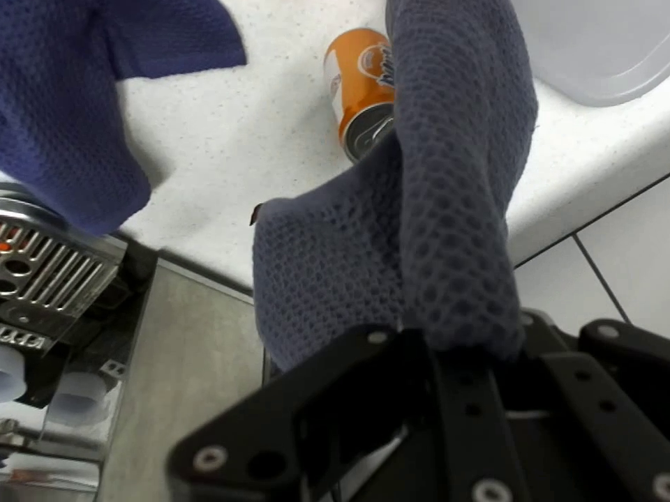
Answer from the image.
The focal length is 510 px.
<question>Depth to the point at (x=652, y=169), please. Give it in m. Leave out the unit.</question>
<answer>0.511</answer>
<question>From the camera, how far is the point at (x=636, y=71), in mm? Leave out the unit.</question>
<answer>420</answer>
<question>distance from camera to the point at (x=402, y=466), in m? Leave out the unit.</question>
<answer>0.087</answer>
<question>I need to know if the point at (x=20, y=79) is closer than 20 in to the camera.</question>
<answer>yes</answer>
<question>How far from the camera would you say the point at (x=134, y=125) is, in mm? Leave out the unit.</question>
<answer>412</answer>
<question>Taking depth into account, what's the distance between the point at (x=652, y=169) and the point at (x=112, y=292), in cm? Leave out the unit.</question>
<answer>55.4</answer>
